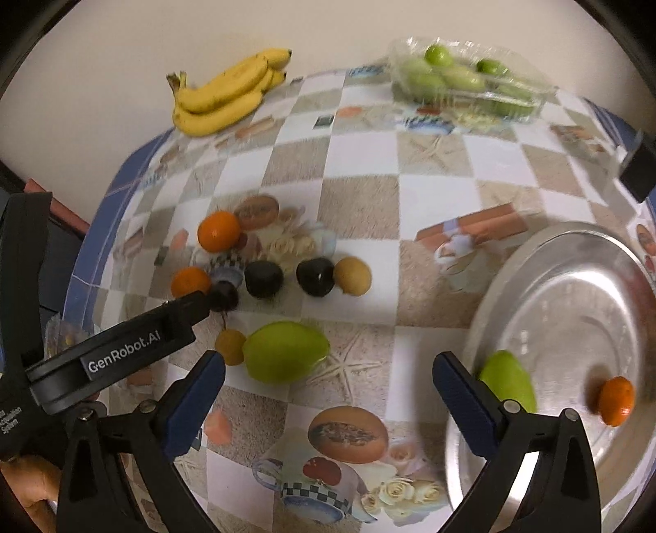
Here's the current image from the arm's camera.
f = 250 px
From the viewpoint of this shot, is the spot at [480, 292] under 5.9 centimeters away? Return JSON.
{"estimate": false}

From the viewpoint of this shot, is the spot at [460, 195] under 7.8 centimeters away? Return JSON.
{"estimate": false}

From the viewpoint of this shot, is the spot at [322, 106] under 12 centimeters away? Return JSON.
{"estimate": false}

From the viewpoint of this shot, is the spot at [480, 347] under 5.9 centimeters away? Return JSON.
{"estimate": false}

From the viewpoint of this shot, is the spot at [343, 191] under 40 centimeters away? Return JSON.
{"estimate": true}

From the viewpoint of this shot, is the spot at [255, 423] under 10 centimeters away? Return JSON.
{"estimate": false}

